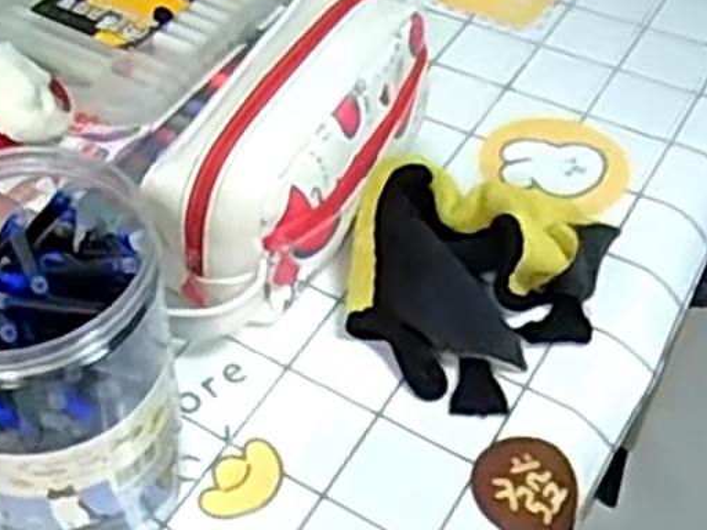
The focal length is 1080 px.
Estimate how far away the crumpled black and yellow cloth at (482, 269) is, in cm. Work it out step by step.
Edge pixels: (349, 264), (592, 327)
Actual size ≈ 12.1 cm
Size in the image = √((592 − 349)² + (327 − 264)²) = 251 px
Depth = focal length × actual size ÷ size in the image = 1080 × 12.1 ÷ 251 = 52.1 cm
